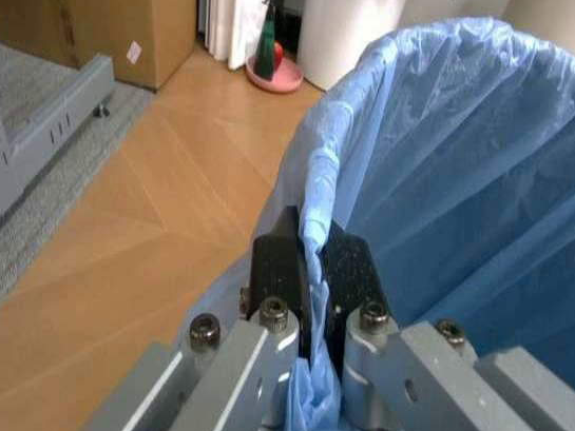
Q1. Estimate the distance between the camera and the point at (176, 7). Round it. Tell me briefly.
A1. About 107 centimetres from the camera.

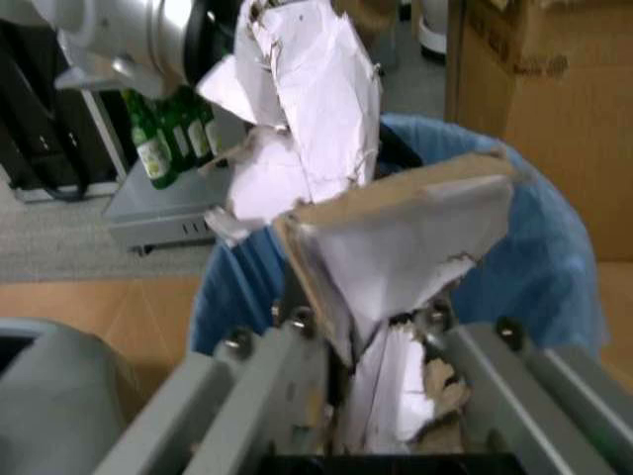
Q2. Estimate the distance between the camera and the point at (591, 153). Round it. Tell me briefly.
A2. About 54 centimetres from the camera.

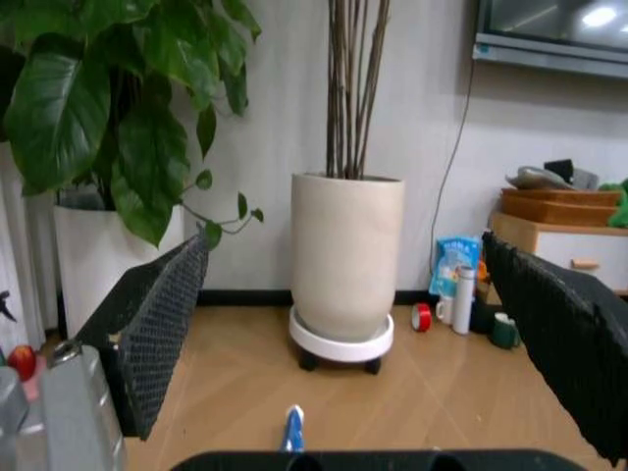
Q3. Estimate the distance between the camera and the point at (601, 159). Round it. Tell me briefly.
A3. About 166 centimetres from the camera.

